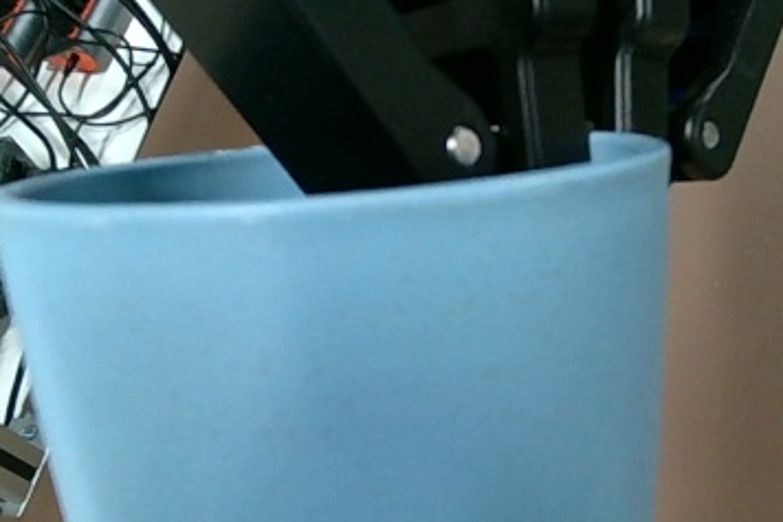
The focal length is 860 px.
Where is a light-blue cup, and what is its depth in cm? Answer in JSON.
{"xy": [350, 423], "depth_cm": 7.8}
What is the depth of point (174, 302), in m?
0.075
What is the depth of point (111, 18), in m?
0.838
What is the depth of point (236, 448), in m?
0.079
